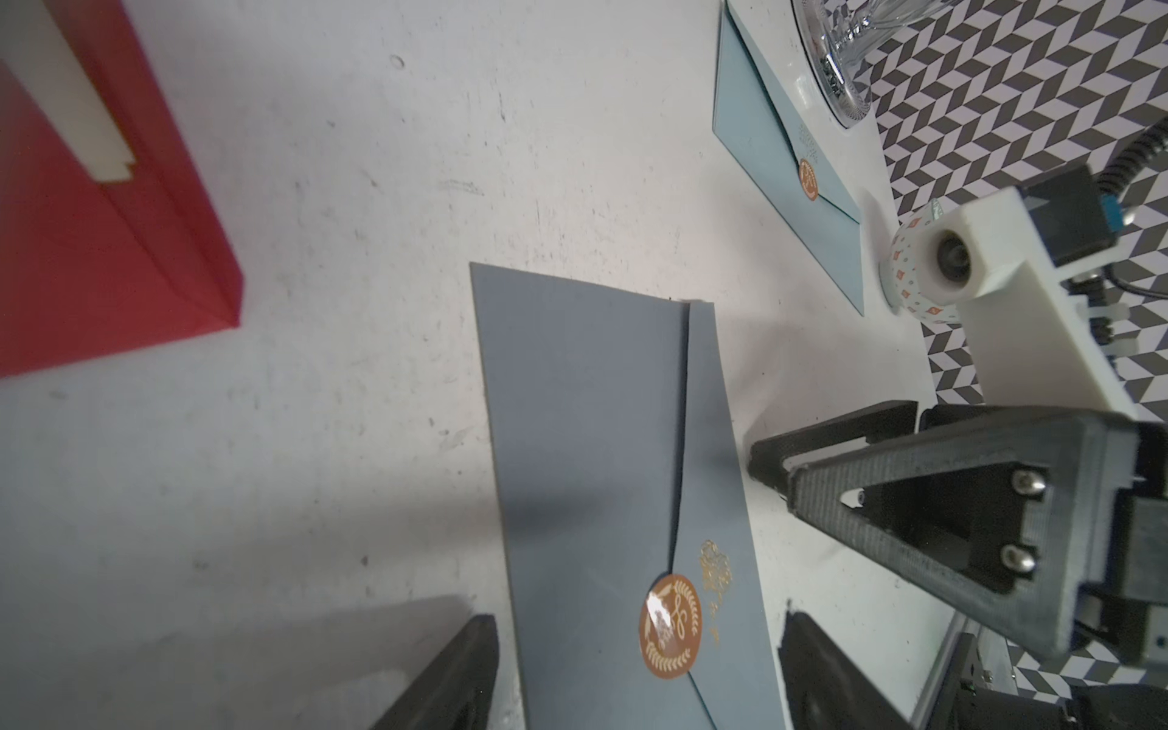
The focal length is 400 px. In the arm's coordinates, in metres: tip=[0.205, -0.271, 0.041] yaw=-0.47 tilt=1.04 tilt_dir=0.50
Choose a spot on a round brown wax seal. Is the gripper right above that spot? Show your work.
Round brown wax seal: pixel (671, 612)
Going straight down, the gripper lands at: (553, 608)
Offset right in the picture ≈ 0.049 m
Offset up in the picture ≈ -0.006 m
Picture right, in the arm's axes = (cos(yaw), sin(yaw)) = (cos(-0.47), sin(-0.47)) = (0.892, -0.453)
Picture up, in the arm's axes = (-sin(yaw), cos(yaw)) = (0.453, 0.892)
Move = offset right * picture right + offset up * picture up = 0.049 * (0.892, -0.453) + (-0.006) * (0.453, 0.892) = (0.041, -0.028) m
Goal = tip + move = (0.205, -0.271) + (0.041, -0.028) = (0.246, -0.299) m
Distance to move = sqrt(0.041^2 + (-0.028)^2) = 0.050 m
Lined up (within 0.02 m)? 0.050 >= 0.02, so no
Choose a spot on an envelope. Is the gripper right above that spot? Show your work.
Envelope: pixel (760, 128)
Going straight down, the gripper lands at: (553, 608)
Offset right in the picture ≈ 0.142 m
Offset up in the picture ≈ 0.265 m
Picture right, in the arm's axes = (cos(yaw), sin(yaw)) = (cos(-0.47), sin(-0.47)) = (0.892, -0.453)
Picture up, in the arm's axes = (-sin(yaw), cos(yaw)) = (0.453, 0.892)
Move = offset right * picture right + offset up * picture up = 0.142 * (0.892, -0.453) + 0.265 * (0.453, 0.892) = (0.247, 0.172) m
Goal = tip + move = (0.205, -0.271) + (0.247, 0.172) = (0.452, -0.099) m
Distance to move = sqrt(0.247^2 + 0.172^2) = 0.301 m
Lined up (within 0.02 m)? 0.301 >= 0.02, so no
